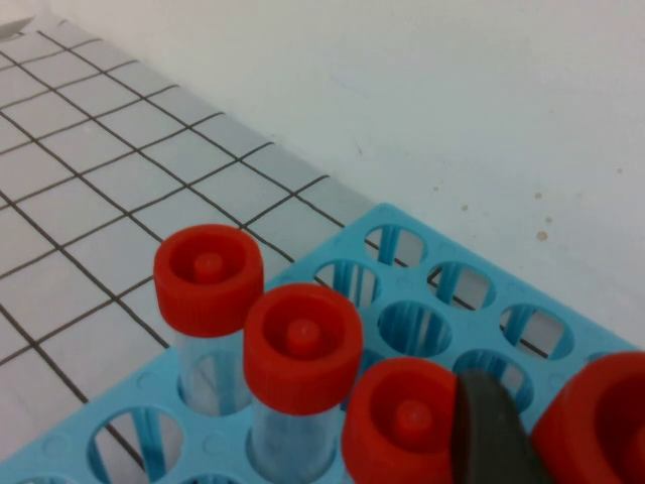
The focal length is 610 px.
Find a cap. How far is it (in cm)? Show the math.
Position in the image: (209, 279)
Opposite edges: (208, 225), (208, 337)
Apparent span = 337 - 225 = 112 px
True span ~ 3.1 cm
Depth = focal length * true span / apparent span = 610 * 3.1 / 112 = 16.9 cm
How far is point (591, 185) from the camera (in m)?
0.246
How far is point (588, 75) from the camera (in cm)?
22.7
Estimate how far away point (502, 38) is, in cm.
24.3
